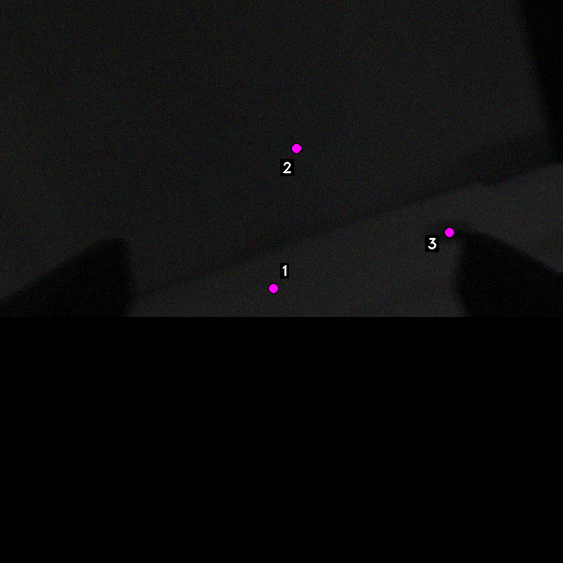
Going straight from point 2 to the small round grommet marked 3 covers 234 mm.
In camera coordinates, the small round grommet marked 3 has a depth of 513 mm.
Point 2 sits 589 mm from the camera.
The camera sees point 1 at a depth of 516 mm.
